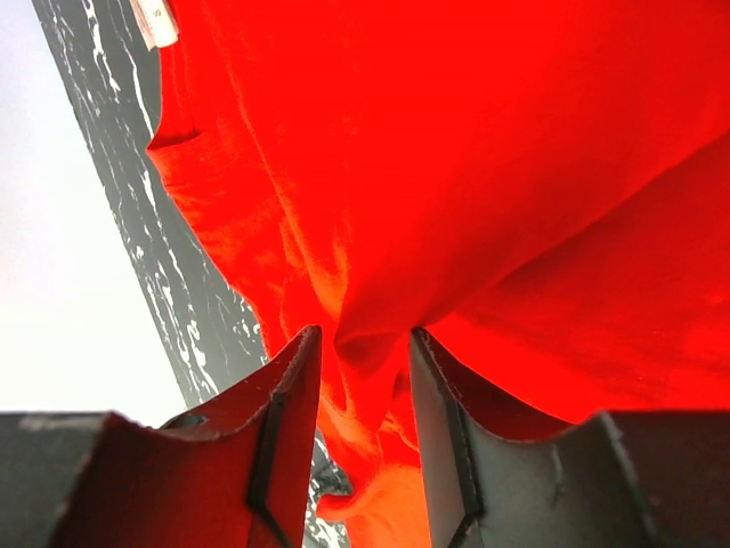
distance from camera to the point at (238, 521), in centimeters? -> 6.4 cm
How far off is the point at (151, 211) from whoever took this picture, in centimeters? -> 33.5 cm
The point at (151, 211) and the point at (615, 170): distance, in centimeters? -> 32.3 cm
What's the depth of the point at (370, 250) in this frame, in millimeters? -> 147 mm
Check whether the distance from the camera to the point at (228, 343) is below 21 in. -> yes
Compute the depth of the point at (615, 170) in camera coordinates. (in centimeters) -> 10.0 cm
